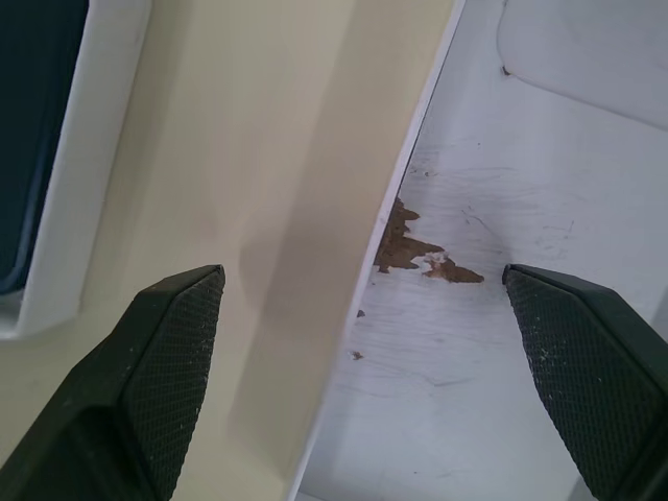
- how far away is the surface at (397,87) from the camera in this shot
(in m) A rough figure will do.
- Approximately 0.10 metres
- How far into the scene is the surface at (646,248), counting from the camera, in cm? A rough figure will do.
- Approximately 11 centimetres
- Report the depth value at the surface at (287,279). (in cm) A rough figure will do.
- Approximately 11 centimetres
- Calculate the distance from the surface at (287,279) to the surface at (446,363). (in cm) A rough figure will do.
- Approximately 5 centimetres
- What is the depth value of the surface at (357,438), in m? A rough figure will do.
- Approximately 0.12 metres
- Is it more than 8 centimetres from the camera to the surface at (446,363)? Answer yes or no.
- Yes
